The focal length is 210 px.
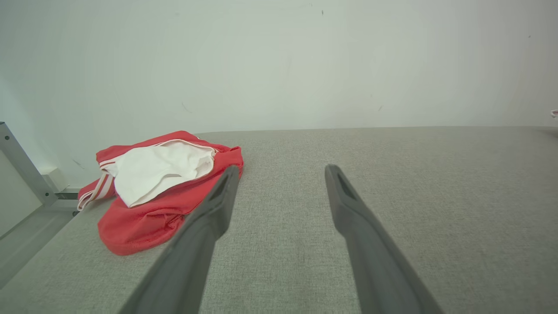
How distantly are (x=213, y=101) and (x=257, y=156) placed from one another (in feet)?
1.13

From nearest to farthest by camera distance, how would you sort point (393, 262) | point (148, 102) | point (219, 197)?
point (393, 262) < point (219, 197) < point (148, 102)

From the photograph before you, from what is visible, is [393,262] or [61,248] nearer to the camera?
[393,262]

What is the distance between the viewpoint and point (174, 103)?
626mm

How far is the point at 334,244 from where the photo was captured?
0.714ft

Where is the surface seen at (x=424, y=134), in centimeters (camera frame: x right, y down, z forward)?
(30.0, -6.6, 43.1)

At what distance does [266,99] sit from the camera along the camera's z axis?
2.026ft

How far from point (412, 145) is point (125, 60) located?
745 mm

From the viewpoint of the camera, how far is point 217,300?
183 millimetres

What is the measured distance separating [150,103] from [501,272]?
797 millimetres

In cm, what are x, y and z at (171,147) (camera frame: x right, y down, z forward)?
(-15.6, -2.7, 30.4)

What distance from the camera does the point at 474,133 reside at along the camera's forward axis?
42.6cm

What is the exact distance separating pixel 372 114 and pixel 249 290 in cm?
60.4

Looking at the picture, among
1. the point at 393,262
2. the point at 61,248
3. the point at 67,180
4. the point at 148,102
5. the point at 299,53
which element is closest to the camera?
the point at 393,262

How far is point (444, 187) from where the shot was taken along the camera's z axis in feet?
0.90

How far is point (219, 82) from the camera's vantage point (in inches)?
23.48

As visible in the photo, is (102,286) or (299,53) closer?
(102,286)

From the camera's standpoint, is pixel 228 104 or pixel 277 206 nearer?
pixel 277 206

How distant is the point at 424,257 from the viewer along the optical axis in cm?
20.2

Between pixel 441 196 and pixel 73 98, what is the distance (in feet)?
3.11

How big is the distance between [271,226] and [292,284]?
0.07m

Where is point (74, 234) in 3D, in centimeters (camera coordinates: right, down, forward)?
(-26.3, 8.9, 25.8)

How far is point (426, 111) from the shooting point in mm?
625
